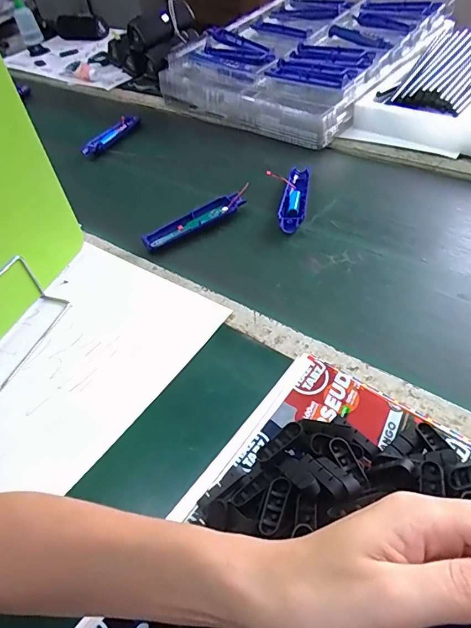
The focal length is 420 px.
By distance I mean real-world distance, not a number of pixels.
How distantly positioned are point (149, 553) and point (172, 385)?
0.818 feet

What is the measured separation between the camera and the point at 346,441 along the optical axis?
36.2cm

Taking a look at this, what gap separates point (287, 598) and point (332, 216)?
0.556 meters

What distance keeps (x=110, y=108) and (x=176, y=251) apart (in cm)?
62.7

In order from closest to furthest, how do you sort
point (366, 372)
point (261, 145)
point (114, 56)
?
point (366, 372), point (261, 145), point (114, 56)

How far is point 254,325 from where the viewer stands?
0.513 m

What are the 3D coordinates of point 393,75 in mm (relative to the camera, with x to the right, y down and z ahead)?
(322, -485, 862)

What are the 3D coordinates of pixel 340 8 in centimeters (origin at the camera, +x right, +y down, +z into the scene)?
(27.0, -78.7, 109.2)

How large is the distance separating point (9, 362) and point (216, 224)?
0.345m

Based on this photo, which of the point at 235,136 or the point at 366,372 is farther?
the point at 235,136

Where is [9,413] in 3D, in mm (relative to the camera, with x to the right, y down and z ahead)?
(-252, 111, 472)

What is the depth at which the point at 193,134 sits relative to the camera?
89.8 cm

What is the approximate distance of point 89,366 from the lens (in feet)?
1.613

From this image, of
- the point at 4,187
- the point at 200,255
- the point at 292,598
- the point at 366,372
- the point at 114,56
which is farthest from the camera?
the point at 114,56

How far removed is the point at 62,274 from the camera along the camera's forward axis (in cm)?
60.5

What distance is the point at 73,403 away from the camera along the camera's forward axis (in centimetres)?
47.1

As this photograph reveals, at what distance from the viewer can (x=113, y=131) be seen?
2.958 ft

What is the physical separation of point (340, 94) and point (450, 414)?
61.9 cm

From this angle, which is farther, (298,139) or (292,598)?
(298,139)

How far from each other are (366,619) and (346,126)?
2.664 ft

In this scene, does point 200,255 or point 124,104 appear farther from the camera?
point 124,104

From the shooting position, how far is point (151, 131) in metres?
0.943

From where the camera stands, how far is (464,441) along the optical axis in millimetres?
381
